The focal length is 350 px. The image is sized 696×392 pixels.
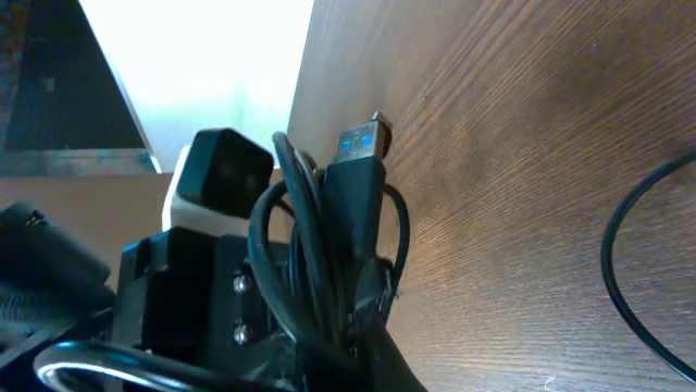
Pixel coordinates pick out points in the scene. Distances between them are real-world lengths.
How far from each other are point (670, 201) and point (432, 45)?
0.626ft

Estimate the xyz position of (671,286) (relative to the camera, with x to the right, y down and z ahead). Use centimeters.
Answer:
(12.0, 3.4, 12.9)

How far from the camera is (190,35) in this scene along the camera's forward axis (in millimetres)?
652

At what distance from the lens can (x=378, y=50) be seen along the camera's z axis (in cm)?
36.4

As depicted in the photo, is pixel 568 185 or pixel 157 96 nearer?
pixel 568 185

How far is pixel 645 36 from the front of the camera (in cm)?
13.3

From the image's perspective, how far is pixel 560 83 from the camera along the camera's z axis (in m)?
0.167

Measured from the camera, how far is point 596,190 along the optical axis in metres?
0.154

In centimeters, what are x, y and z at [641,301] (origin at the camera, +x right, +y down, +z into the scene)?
(11.8, 4.2, 13.9)

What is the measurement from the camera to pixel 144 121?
84.8 centimetres

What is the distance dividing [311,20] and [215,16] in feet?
0.561

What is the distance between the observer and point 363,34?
0.401m

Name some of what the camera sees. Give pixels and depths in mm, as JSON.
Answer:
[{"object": "blue insert", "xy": [363, 143], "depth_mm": 116}]

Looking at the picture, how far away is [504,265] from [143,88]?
805mm

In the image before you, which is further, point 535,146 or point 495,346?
point 495,346

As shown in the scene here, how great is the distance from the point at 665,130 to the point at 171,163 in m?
1.108

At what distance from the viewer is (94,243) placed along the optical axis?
90.6 cm
